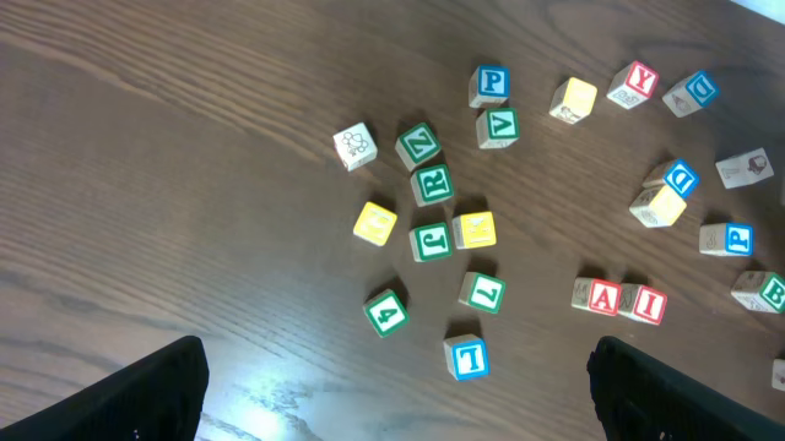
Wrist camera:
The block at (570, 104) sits 39 cm from the camera.
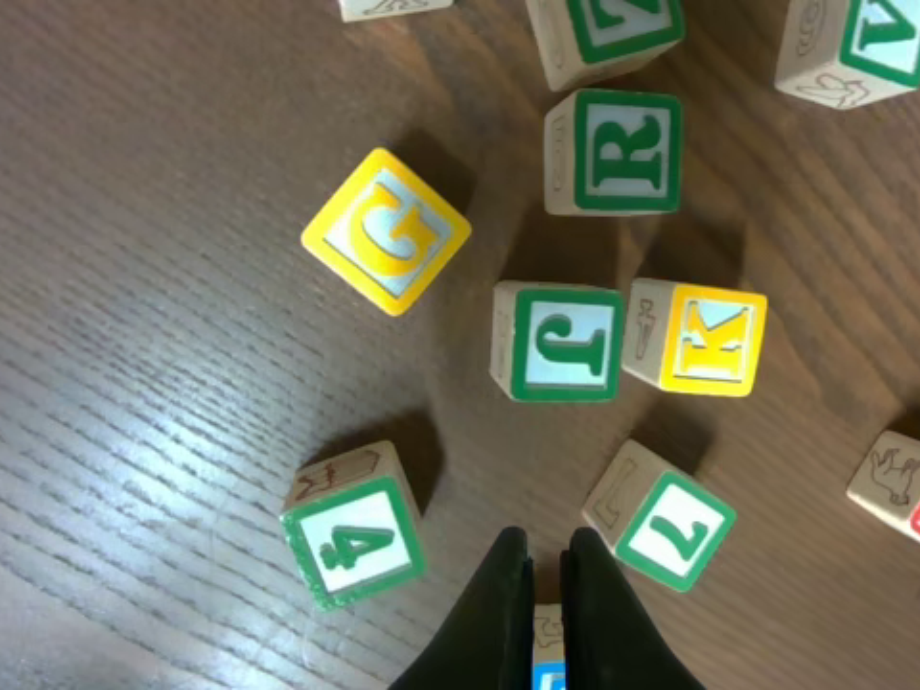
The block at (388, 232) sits 15 cm from the camera.
